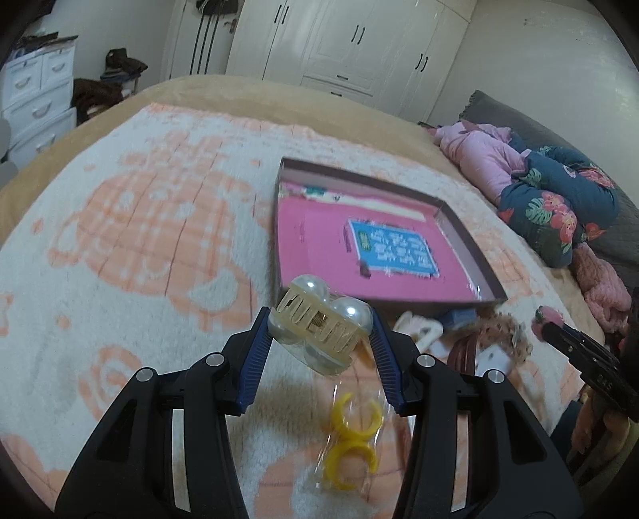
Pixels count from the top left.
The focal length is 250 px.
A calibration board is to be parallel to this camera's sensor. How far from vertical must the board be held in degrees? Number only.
43
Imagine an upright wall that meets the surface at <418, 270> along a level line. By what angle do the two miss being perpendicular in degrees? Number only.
5
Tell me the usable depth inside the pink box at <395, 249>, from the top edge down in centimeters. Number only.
3
